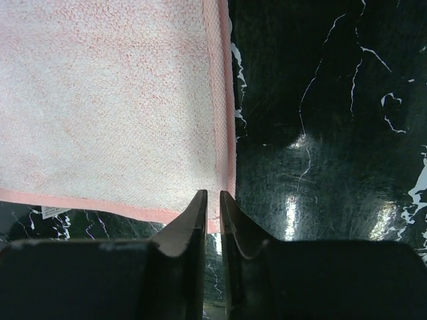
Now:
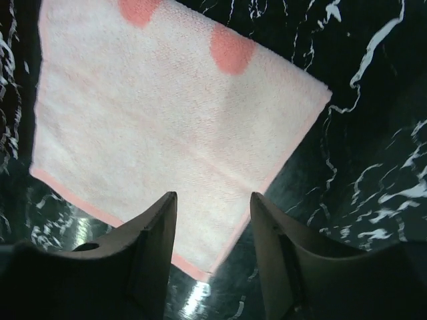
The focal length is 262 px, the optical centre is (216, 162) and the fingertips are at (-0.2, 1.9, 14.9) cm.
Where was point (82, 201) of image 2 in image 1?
[31, 194]
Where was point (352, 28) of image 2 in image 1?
out of view
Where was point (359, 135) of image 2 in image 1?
out of view
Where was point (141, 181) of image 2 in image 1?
[65, 130]
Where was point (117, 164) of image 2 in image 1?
[27, 125]
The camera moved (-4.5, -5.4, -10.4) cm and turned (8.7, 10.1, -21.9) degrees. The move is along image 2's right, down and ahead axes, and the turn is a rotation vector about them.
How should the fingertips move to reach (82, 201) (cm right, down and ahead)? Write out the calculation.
Match in image 1: (31, 194)
Lens distortion: small
Corrected for the turn = (31, 194) rotated by (-8.7, -10.1, 21.9) degrees = (-57, 148)
Shift in x = -57 - 82 = -139 px
Pixels from centre = -57 - 216 = -273 px
Depth = (focal length * move right - pixels from centre * move ahead) / shift = (262 * (-4.5) - (-273) * (-10.4)) / (-139) = (-1179 - 2839.2) / (-139) = -4018.2 / (-139) = 28.9 cm
Right of the camera = (x - centre x) * depth / focal length = (82 - 216) * 28.9 / 262 = -14.8 cm
Down from the camera = (y - centre y) * depth / focal length = (201 - 162) * 28.9 / 262 = 4.3 cm
From the fingertips = (right, down, depth) - fingertips = (-14.8, 4.3, 28.9) - (-0.2, 1.9, 14.9) = (-14.6, 2.4, 14.0) cm
Is that point where the fingertips would close? no
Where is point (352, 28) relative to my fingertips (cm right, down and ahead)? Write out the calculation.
Match in image 1: out of view, so can't triangulate
Depth by eye: about 18.1 cm
Right of the camera: about 9.6 cm
Down from the camera: about -9.4 cm
From the fingertips = (right, down, depth) - fingertips = (9.6, -9.4, 18.1) - (-0.2, 1.9, 14.9) = (9.8, -11.3, 3.2) cm
Is that point where the fingertips would close? no
